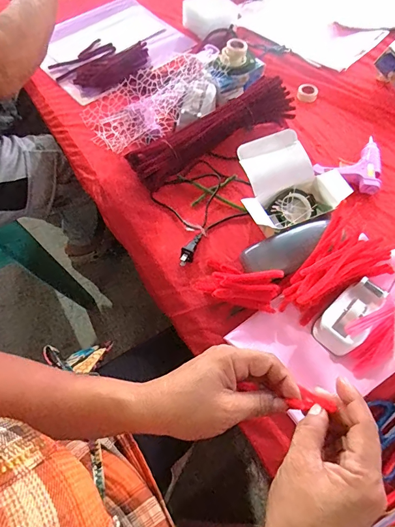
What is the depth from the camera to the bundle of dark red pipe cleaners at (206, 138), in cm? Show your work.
Opposite edges: (136, 173), (289, 91)
Physical size across the view ≈ 28.7 cm
Size in pixels = √((289 - 136)² + (173 - 91)²) = 174 px
Focal length ≈ 370 px
Depth = focal length × physical size / size in pixels = 370 × 28.7 / 174 = 61.0 cm
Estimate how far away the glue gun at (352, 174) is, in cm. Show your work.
Opposite edges: (316, 174), (376, 144)
Physical size across the view ≈ 11.2 cm
Size in pixels = √((376 - 316)² + (174 - 144)²) = 67 px
Depth = focal length × physical size / size in pixels = 370 × 11.2 / 67 = 61.9 cm
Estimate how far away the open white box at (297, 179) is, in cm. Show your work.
Opposite edges: (247, 211), (340, 173)
Physical size across the view ≈ 15.1 cm
Size in pixels = √((340 - 247)² + (211 - 173)²) = 100 px
Depth = focal length × physical size / size in pixels = 370 × 15.1 / 100 = 55.9 cm
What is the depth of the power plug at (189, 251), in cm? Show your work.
Opposite edges: (196, 234), (183, 266)
Physical size across the view ≈ 4.9 cm
Size in pixels = √((196 - 183)² + (266 - 234)²) = 35 px
Depth = focal length × physical size / size in pixels = 370 × 4.9 / 35 = 51.8 cm
